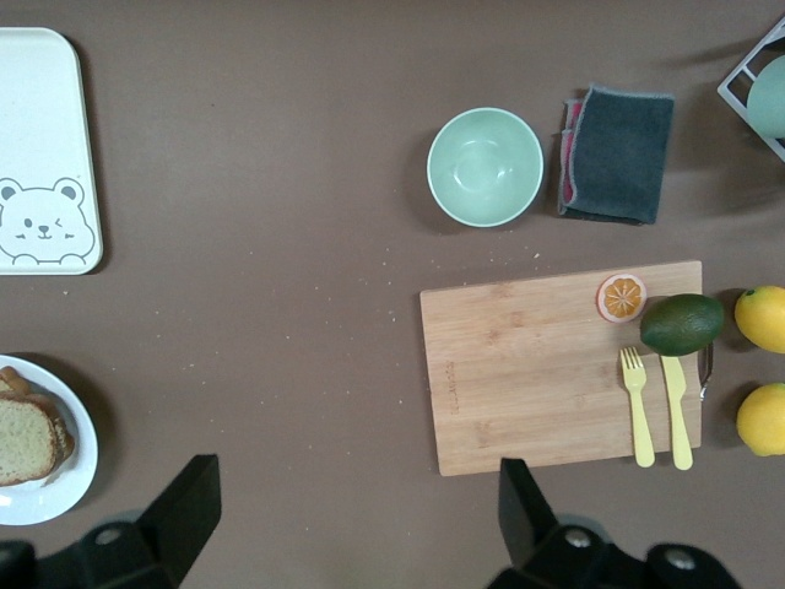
Query: I'd like the distance from the camera to the cream bear-printed tray at (50, 227). (Unit: millimetres) Number only.
Result: 558
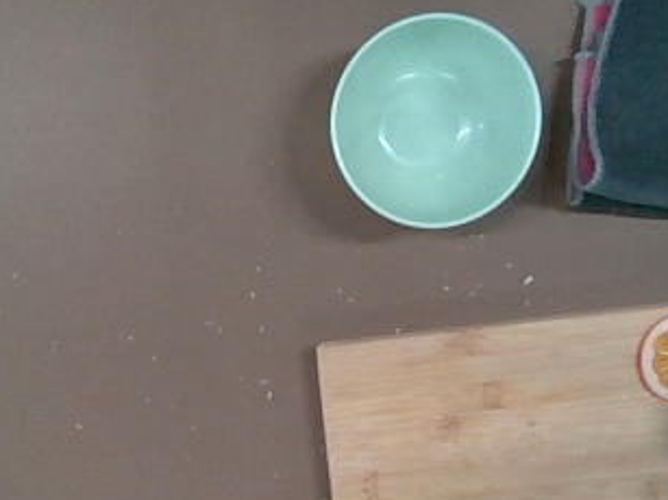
Query: I'd like the distance from the camera to the blue bowl at (436, 109). (Unit: millimetres) Number only.
Result: 518
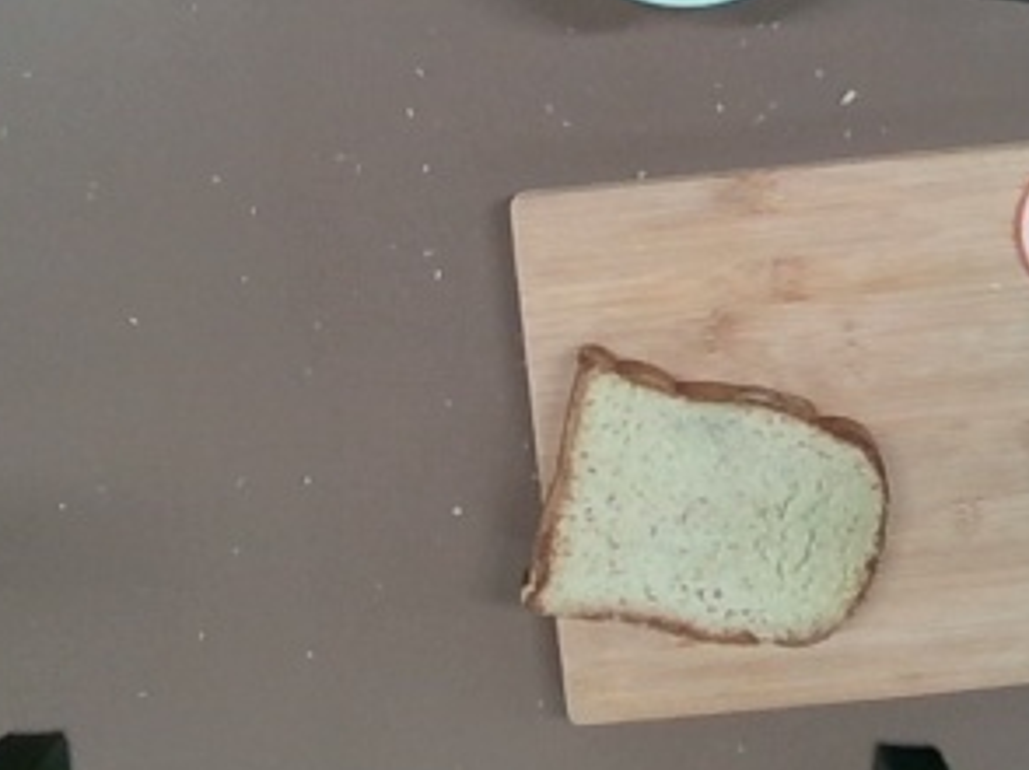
Query: I'd like the distance from the camera to the cutting board at (862, 285). (Unit: millimetres) Number only.
Result: 561
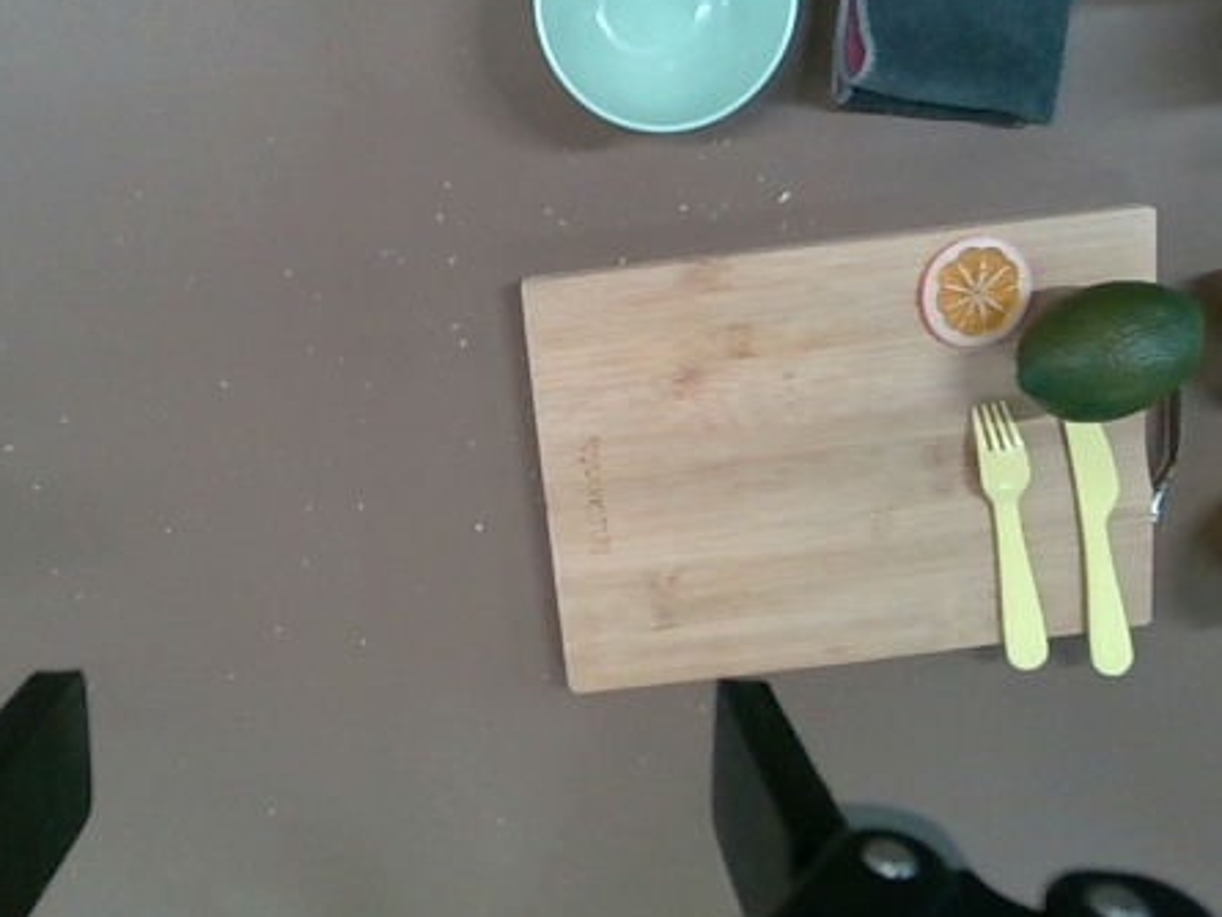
Query: I'd like the distance from the camera to the slice at (978, 278). (Unit: millimetres) Number only.
Result: 546
